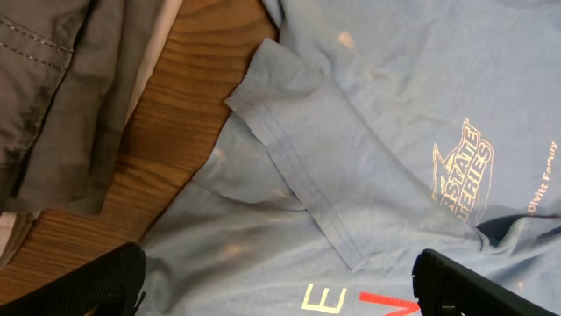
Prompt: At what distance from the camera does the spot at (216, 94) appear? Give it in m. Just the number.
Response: 0.194

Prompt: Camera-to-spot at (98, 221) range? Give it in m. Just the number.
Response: 0.196

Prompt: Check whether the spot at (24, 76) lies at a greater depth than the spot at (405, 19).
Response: nope

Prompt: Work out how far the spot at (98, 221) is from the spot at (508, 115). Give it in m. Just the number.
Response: 0.323

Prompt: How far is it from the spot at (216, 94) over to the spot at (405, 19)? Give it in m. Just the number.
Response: 0.146

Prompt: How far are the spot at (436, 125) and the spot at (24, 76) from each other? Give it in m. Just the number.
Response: 0.249

